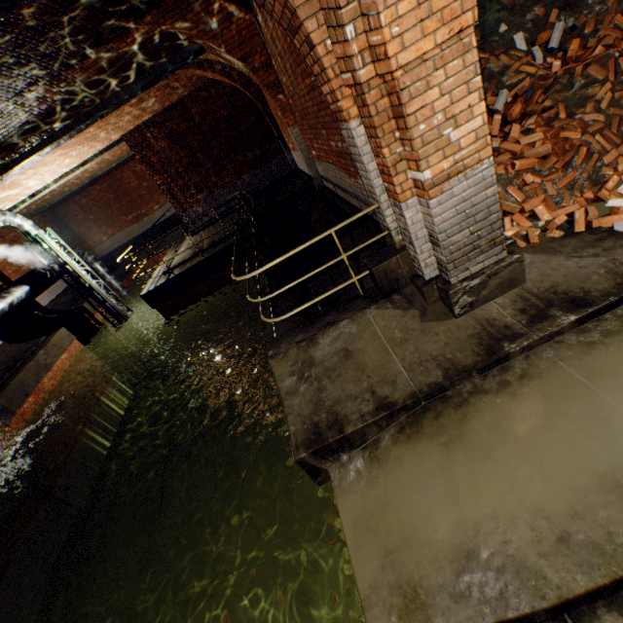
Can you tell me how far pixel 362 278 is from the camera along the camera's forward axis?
4719 mm

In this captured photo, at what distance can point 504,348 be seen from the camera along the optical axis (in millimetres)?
3092

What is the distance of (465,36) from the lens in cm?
236

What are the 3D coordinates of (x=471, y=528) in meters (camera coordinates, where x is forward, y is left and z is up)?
(2.31, -1.19, -1.61)

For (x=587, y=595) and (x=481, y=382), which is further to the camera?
(x=481, y=382)

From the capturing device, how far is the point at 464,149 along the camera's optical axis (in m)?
2.77

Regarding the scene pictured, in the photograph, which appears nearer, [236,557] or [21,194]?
[236,557]

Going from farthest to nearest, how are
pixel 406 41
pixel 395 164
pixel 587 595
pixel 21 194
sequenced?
1. pixel 21 194
2. pixel 395 164
3. pixel 406 41
4. pixel 587 595

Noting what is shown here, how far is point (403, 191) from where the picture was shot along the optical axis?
315 cm

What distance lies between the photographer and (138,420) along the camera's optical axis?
13.9 m

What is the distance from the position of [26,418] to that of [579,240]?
49.0 feet

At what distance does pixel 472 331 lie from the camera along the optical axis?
3398 millimetres

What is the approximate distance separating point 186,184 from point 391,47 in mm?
11363

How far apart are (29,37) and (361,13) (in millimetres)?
4500

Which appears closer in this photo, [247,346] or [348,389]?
[348,389]

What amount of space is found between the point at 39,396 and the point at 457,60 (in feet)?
48.2

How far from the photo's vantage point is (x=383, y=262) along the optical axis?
3826 millimetres

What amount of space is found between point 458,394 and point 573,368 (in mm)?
984

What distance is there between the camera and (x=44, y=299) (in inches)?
630

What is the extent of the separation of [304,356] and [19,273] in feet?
60.8

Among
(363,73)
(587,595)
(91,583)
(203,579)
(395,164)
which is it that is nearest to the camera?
(587,595)

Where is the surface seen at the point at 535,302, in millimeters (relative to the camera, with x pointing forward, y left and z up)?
(3314, -2387, 98)

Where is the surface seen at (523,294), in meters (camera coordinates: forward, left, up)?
(3.43, -2.33, 0.19)
